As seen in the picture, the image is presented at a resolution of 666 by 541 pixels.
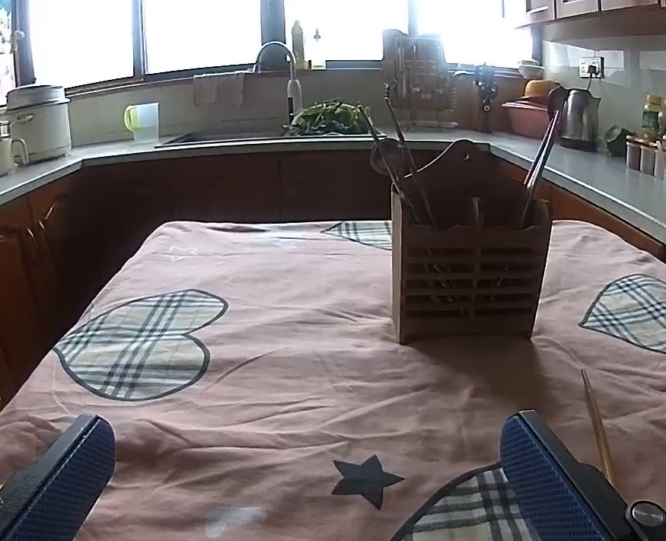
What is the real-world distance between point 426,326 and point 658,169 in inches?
42.39

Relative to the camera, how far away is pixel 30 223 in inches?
46.16

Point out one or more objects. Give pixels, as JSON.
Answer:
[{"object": "sink", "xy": [250, 136]}]

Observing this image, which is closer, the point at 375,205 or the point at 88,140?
the point at 375,205

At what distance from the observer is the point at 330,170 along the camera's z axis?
59.85 inches

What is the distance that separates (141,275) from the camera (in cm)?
58.6

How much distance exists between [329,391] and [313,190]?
4.043 feet

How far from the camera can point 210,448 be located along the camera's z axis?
29.7 centimetres

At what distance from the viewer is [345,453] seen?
0.300 metres

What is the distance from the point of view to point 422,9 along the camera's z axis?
1.998 m

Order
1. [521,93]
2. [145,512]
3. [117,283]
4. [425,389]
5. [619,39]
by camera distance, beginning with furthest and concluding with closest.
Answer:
[521,93] > [619,39] > [117,283] > [425,389] > [145,512]

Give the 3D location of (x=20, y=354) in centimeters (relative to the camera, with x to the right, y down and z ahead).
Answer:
(-88.5, 23.6, 111.0)

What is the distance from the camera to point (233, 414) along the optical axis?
1.108 ft

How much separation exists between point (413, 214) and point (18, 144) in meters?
1.564

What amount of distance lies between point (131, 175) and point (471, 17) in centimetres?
173.4

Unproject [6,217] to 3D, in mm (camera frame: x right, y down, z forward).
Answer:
(-888, -152, 1055)

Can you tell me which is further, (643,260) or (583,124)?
(583,124)

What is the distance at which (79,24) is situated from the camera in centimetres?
193.1
